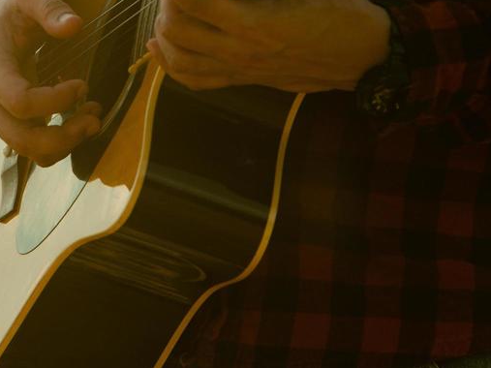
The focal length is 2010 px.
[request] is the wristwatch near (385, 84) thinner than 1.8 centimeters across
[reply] No
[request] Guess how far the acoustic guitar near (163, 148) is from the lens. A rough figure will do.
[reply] Around 158 centimeters
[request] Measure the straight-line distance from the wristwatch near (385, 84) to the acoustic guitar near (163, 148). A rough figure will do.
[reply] Around 21 centimeters
